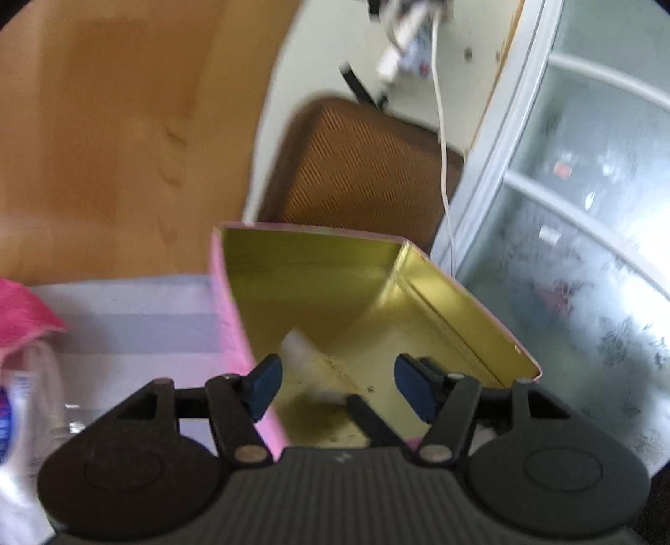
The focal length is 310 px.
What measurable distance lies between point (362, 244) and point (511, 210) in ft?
0.943

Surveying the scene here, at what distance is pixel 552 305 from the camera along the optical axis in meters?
0.437

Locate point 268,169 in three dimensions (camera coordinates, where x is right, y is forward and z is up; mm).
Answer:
(-102, 385, 155)

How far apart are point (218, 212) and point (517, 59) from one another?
59.3cm

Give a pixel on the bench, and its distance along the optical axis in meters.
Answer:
[126, 310], 0.264 meters

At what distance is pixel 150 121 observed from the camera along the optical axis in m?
0.263

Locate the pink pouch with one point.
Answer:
[23, 308]

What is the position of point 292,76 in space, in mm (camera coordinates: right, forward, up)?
(-67, 326, 266)

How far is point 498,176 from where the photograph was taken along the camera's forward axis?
1.628 ft

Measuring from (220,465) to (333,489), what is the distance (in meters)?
0.024

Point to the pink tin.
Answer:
[228,319]

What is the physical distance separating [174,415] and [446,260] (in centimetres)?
59.5

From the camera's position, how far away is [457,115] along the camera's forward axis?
47.3cm

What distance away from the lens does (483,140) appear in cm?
50.3

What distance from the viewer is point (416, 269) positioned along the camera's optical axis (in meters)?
0.477

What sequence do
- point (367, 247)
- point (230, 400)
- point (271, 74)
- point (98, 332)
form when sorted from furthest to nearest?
point (367, 247) → point (271, 74) → point (98, 332) → point (230, 400)

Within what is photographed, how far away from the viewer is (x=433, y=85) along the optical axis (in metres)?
0.419

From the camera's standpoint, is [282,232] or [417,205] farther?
[417,205]

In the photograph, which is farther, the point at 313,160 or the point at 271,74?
the point at 313,160

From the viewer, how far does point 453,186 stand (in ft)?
1.795

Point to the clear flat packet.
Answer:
(312, 369)
